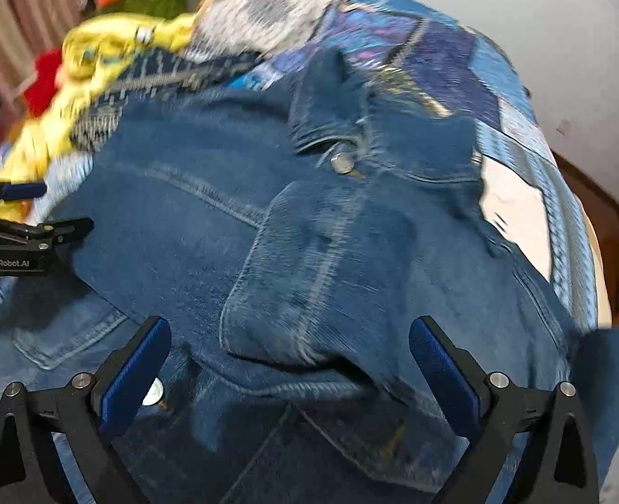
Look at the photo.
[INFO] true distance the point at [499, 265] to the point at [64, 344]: 32 cm
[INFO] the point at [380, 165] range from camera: 22 cm
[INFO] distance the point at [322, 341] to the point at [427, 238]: 12 cm
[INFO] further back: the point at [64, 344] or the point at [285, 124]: The point at [285, 124]
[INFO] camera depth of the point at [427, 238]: 20 cm
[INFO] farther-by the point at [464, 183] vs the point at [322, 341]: 8 cm
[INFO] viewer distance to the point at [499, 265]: 20 cm
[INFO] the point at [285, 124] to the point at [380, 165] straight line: 9 cm
